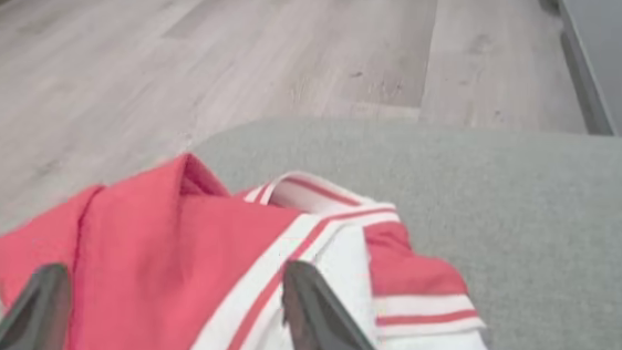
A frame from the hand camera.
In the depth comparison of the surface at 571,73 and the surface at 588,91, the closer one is the surface at 588,91.
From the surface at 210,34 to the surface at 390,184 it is 136.2 centimetres.
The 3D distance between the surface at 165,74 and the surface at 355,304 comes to 124.2 centimetres.
